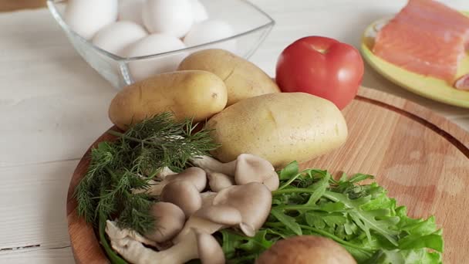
Checking the mushroom located at column 239, row 170 against the white egg located at column 158, row 62, the farther from the camera turns out to be the white egg.
The distance of the mushroom cap located at column 247, row 203 from the white egg located at column 158, row 62 is about 0.22 meters.
The red tomato lies at roughly 0.72 meters from the camera.
